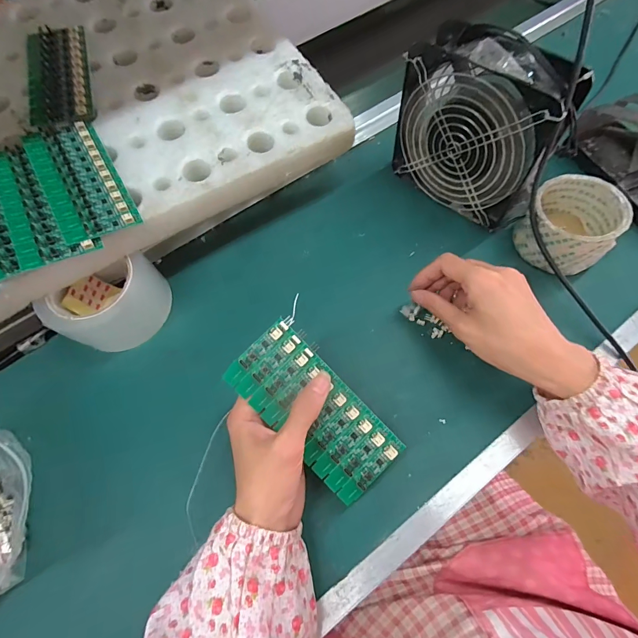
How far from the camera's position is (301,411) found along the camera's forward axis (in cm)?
24.1

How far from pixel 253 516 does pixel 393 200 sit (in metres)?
0.364

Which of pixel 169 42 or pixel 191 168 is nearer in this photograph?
pixel 191 168

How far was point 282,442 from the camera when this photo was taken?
0.756 feet

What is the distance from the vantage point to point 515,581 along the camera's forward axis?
344mm

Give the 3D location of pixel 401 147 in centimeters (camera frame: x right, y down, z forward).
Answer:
(9.6, -19.9, 40.0)

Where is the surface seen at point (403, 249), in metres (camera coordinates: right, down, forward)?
(0.096, -0.079, 0.390)

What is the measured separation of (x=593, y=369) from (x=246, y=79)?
42.5 centimetres

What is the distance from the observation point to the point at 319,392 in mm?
250

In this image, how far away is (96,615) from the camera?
307 mm

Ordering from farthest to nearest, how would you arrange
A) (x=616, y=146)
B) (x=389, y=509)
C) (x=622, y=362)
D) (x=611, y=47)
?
(x=611, y=47) → (x=616, y=146) → (x=622, y=362) → (x=389, y=509)

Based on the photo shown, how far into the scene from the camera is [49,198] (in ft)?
1.000

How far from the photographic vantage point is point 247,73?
0.379 m

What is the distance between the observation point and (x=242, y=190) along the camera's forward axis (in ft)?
1.101

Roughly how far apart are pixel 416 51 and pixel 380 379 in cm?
30.5

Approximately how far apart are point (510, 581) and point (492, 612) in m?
0.037

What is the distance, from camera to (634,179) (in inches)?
15.39

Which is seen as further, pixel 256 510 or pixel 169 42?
pixel 169 42

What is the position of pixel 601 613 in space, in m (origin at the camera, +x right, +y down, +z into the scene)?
(0.277, 0.288, 0.338)

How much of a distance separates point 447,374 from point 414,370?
0.100ft

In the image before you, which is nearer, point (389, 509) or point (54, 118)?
point (389, 509)

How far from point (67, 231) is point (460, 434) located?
1.242ft

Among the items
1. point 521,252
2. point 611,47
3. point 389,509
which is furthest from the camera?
point 611,47
